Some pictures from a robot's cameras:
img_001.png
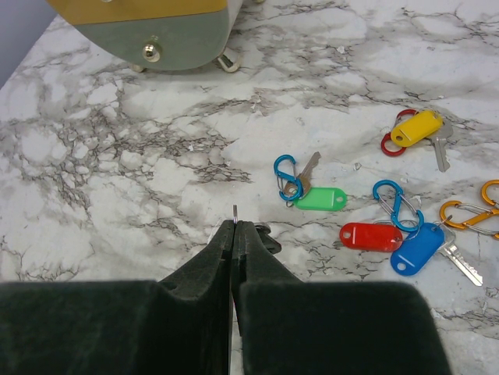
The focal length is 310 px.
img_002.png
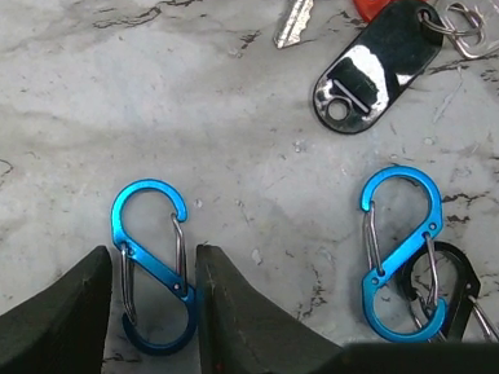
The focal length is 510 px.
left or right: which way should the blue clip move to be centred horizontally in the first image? left
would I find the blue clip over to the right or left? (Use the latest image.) left
